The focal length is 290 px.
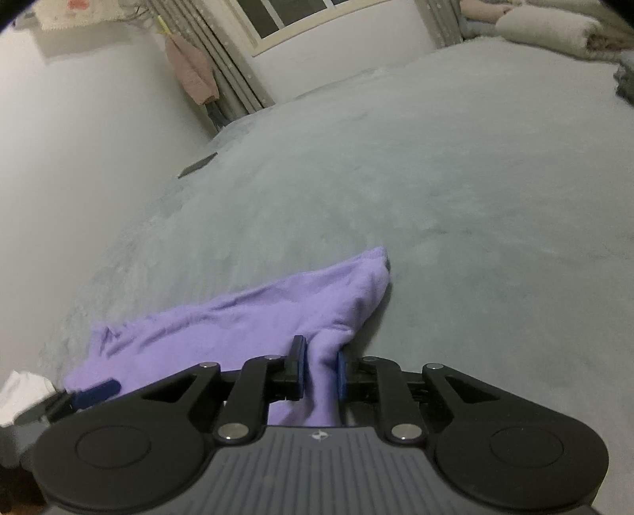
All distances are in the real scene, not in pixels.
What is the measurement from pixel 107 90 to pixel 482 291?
2.223m

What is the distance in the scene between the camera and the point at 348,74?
194.1cm

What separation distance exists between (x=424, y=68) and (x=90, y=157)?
1.660 metres

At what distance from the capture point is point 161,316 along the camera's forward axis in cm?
27.0

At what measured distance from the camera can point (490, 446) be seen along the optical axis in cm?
4.8

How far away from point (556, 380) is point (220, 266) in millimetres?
313

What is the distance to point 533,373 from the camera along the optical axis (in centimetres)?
10.4

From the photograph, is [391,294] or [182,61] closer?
[391,294]

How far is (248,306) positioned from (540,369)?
19.0 cm

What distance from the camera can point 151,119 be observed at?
1.652m

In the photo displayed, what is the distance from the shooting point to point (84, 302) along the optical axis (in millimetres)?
505

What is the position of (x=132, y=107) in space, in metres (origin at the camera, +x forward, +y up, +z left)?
(1.486, 1.152, 1.277)

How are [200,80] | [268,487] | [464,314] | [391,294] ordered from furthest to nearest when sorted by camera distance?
[200,80]
[391,294]
[464,314]
[268,487]

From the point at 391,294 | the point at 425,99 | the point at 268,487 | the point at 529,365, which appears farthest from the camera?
the point at 425,99

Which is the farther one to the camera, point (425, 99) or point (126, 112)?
point (126, 112)

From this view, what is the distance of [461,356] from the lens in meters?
0.130

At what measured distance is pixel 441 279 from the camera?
169 millimetres

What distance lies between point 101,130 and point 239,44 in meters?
1.338

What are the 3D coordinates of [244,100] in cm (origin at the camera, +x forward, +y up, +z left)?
(203.1, 141.0, 59.4)

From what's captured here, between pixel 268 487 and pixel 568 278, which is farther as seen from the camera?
pixel 568 278

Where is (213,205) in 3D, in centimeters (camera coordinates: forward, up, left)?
(49.3, 12.3, 18.6)

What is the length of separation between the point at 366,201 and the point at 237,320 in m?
0.160

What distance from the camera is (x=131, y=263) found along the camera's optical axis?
0.517 meters
